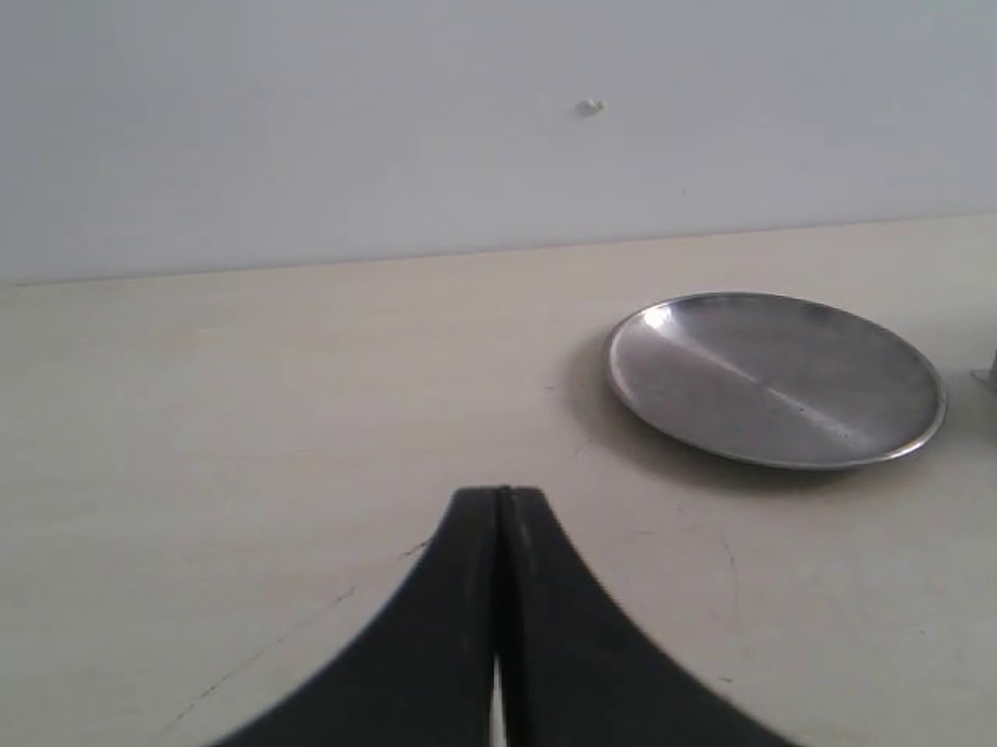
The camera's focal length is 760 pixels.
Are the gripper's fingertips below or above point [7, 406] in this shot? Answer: Below
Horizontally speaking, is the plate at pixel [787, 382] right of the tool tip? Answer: Yes
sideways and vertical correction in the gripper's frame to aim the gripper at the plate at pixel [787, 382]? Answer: Right 0.187m, down 0.130m
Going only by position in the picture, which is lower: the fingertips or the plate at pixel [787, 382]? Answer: The fingertips
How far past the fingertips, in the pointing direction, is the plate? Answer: 0.358m
